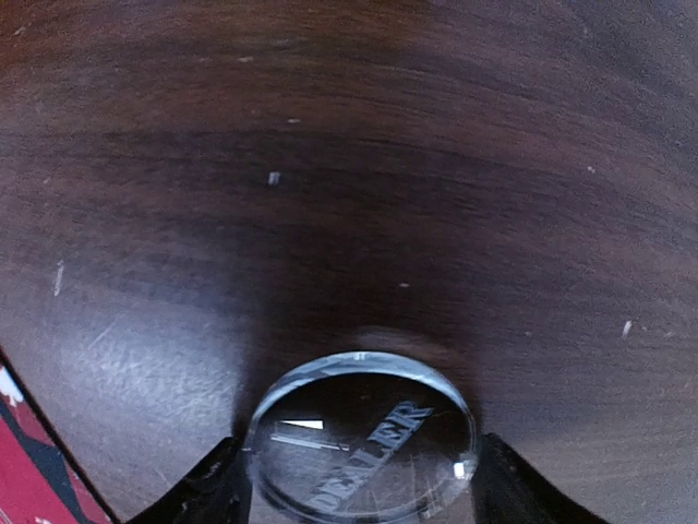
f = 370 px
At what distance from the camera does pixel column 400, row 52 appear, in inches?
2.9 inches
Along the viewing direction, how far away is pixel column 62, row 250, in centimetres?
8.0 centimetres
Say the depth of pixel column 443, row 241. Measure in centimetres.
8.3 centimetres
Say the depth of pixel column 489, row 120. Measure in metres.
0.077 metres
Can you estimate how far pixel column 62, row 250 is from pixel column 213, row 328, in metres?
0.050 metres
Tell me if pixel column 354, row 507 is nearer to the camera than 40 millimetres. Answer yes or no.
No
